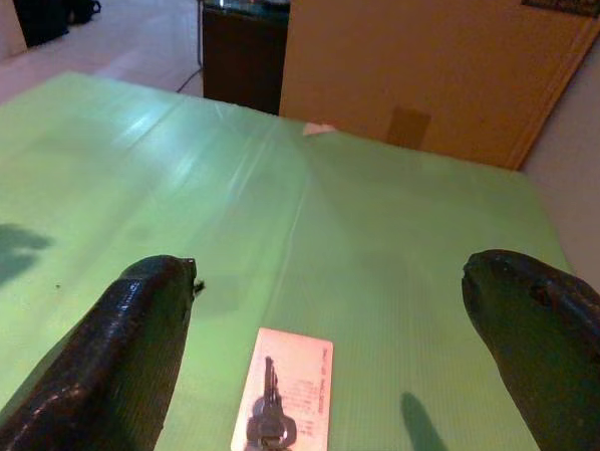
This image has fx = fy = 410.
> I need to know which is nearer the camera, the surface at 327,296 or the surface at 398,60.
the surface at 327,296
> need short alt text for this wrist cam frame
Gripper over a key on a green tabletop
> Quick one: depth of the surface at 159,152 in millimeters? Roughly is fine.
423 mm
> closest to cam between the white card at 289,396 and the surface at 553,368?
the surface at 553,368
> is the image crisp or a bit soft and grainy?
a bit soft and grainy
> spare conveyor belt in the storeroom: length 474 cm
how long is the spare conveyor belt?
474 cm
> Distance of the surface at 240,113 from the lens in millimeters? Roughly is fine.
519 mm
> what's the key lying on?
a small pale card
